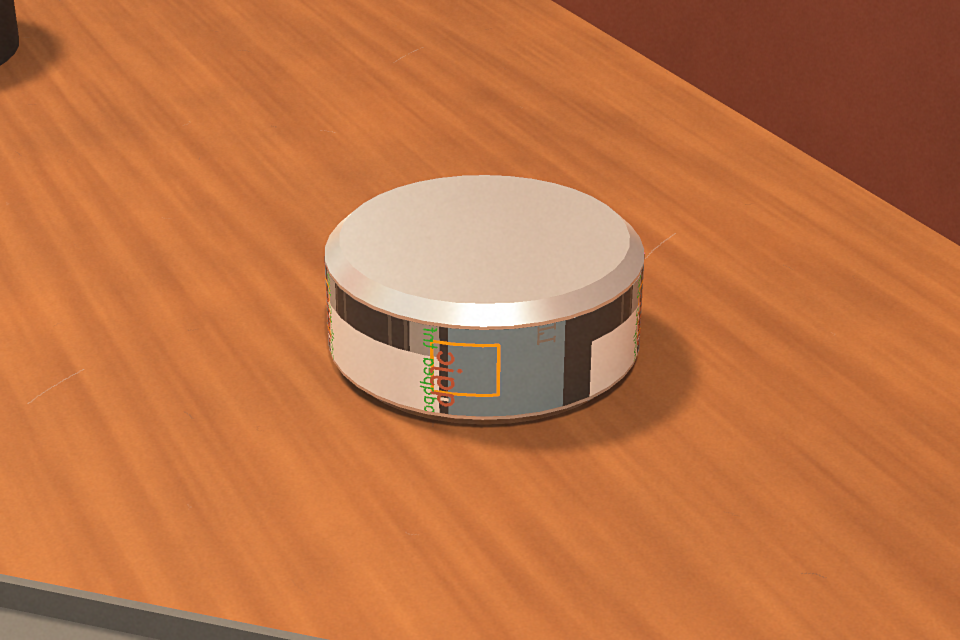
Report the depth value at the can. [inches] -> 16.5
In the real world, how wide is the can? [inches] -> 3.2
